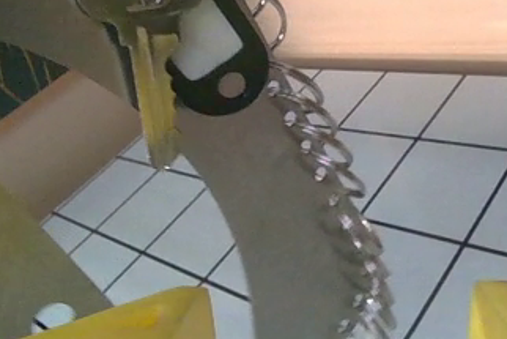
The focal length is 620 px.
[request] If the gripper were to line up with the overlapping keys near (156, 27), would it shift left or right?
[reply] left
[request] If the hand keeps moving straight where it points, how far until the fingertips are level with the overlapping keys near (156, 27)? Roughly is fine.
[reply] 0.05 metres
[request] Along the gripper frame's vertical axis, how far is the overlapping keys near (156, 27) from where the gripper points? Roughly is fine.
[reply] up: 0.03 metres
